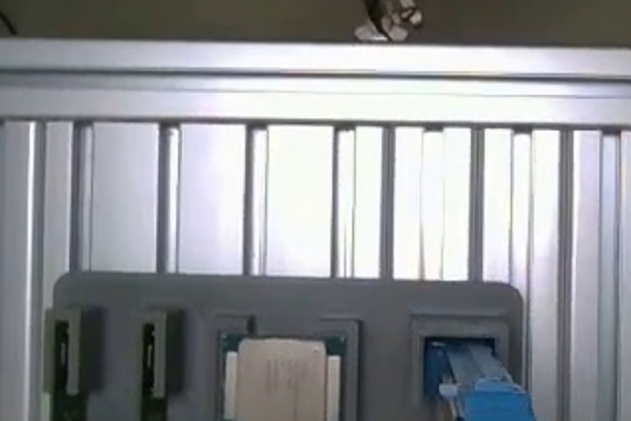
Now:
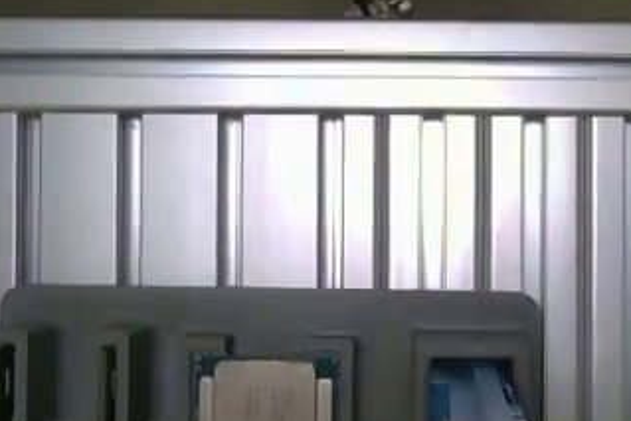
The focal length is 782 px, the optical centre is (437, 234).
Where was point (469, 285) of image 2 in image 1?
[463, 276]
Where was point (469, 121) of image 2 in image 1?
[467, 133]
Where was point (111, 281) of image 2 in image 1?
[151, 269]
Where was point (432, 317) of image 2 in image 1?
[428, 303]
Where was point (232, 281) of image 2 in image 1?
[256, 270]
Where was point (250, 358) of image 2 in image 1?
[269, 337]
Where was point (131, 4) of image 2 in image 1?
[155, 13]
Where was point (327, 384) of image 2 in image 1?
[335, 360]
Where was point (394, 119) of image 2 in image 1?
[399, 130]
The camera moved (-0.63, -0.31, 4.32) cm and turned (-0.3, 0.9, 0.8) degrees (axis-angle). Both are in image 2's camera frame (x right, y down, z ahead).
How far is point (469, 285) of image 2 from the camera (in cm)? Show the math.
Same point in image 1: (463, 276)
Lens distortion: small
Without the rotation = (463, 276) rotated by (0.3, -0.9, -0.8) degrees = (451, 272)
Shift in x = 451 - 469 = -18 px
Pixels from centre = 451 - 437 = 14 px
Depth = (focal length * move right - pixels from centre * move ahead) / shift = (782 * (-0.63) - 14 * 4.32) / (-18) = (-492.66 - 60.48) / (-18) = -553.14 / (-18) = 30.7 cm
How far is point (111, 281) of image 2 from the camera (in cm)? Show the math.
Same point in image 1: (151, 269)
Lens distortion: small
Without the rotation = (151, 269) rotated by (0.3, -0.9, -0.8) degrees = (138, 269)
Shift in x = 138 - 111 = 27 px
Pixels from centre = 138 - 437 = -299 px
Depth = (focal length * move right - pixels from centre * move ahead) / shift = (782 * (-0.63) - (-299) * 4.32) / 27 = (-492.66 - (-1291.68)) / 27 = 799.02 / 27 = 29.6 cm
